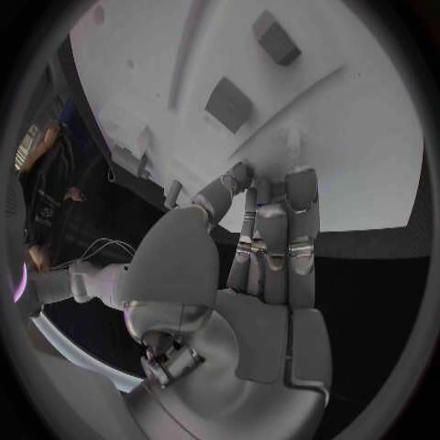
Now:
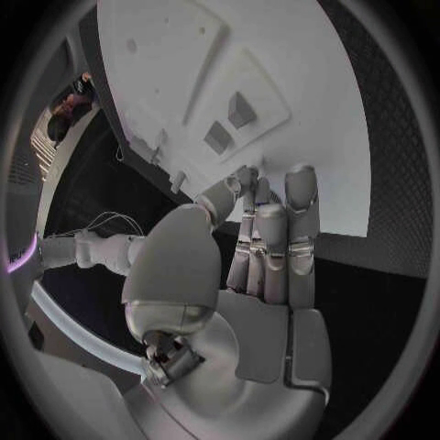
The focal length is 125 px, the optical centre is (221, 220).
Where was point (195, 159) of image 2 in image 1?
[192, 160]
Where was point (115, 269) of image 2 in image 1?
[111, 303]
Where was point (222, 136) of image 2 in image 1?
[235, 100]
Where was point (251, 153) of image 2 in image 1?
[277, 134]
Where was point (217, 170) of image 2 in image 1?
[224, 171]
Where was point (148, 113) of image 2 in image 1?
[126, 108]
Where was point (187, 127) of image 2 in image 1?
[177, 112]
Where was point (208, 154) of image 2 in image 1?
[210, 148]
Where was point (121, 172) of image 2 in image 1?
[114, 194]
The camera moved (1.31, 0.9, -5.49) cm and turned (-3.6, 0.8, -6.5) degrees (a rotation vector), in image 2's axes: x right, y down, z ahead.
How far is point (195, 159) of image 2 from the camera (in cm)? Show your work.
Same point in image 1: (192, 160)
Lens distortion: too large to triangulate
Depth by eye ≈ 19.4 cm
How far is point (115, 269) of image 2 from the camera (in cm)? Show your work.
Same point in image 1: (111, 303)
Lens distortion: too large to triangulate
Depth by eye ≈ 28.7 cm
